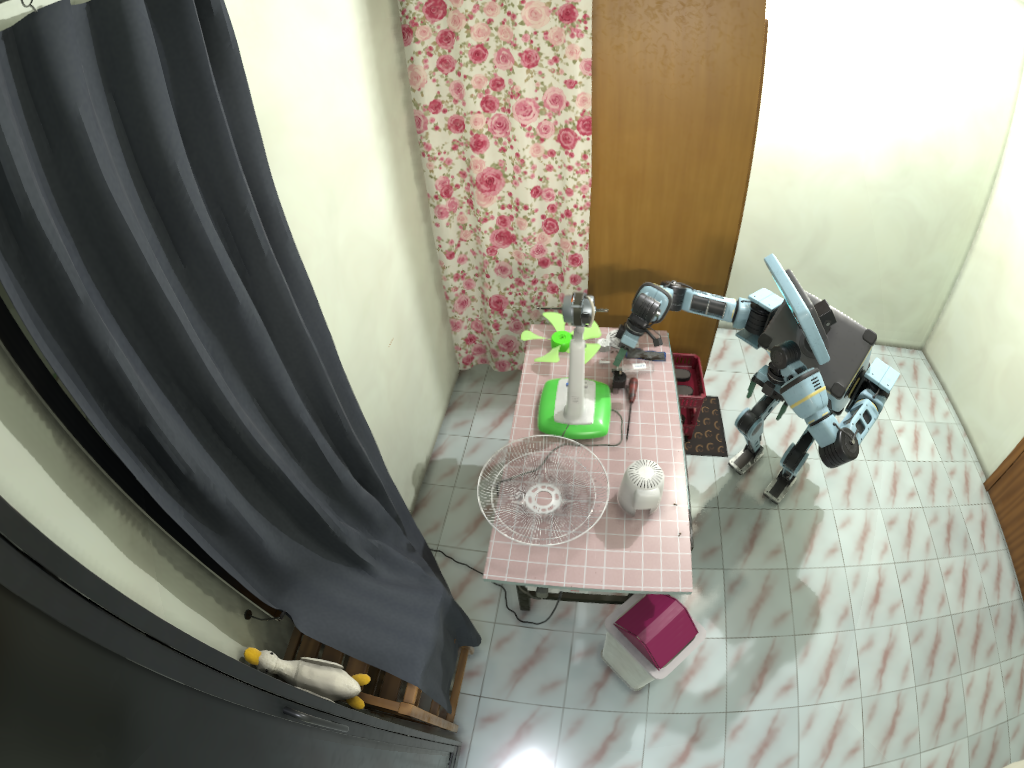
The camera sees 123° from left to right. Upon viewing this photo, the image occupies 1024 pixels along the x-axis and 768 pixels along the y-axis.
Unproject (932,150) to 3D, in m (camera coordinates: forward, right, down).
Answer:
(1.641, 2.286, -1.269)

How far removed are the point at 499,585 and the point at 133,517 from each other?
1418 millimetres

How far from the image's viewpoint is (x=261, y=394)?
851 millimetres

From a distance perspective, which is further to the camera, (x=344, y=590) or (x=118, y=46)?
(x=344, y=590)

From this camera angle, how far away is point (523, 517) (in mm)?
1222

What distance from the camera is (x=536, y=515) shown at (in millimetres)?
1223

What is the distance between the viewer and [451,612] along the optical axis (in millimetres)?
1190

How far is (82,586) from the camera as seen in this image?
20.2 centimetres

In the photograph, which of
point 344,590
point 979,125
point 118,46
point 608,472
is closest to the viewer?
point 118,46

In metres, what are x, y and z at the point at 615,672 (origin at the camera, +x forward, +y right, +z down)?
(1.472, 0.373, 1.040)

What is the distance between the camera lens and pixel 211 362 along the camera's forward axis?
26.45 inches

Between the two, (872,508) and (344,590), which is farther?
(872,508)

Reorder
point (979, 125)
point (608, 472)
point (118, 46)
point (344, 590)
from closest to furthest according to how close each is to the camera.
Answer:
point (118, 46) < point (344, 590) < point (608, 472) < point (979, 125)

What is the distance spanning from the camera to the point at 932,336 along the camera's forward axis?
7.861 feet

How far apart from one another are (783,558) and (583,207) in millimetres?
1690

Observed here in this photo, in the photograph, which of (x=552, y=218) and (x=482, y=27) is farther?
(x=552, y=218)

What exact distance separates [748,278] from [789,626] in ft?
6.237

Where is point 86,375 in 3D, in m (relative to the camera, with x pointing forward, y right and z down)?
(0.472, -0.587, -0.012)

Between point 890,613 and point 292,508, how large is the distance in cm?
227.6

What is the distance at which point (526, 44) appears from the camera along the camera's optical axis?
53.49 inches

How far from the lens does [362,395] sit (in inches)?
59.64

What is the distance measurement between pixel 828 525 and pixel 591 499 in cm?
139.0

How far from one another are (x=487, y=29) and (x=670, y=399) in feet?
4.714
